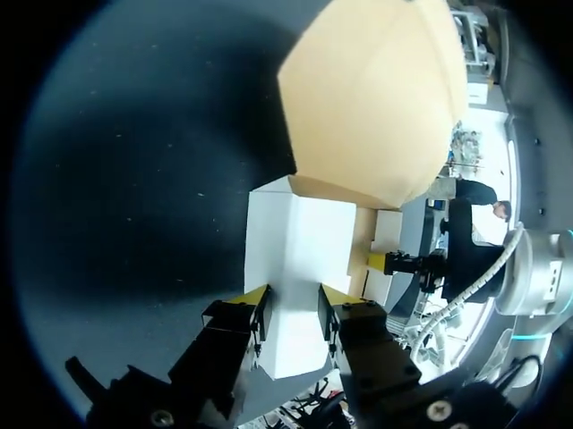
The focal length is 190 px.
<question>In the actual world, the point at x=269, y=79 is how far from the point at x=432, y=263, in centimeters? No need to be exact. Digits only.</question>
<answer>24</answer>
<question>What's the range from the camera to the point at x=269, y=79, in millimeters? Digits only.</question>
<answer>113</answer>
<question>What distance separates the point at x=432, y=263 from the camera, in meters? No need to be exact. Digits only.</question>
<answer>0.17</answer>
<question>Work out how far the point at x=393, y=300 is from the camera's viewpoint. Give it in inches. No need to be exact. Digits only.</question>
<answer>17</answer>
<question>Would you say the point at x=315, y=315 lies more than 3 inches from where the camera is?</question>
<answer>yes</answer>
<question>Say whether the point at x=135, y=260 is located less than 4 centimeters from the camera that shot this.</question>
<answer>no</answer>
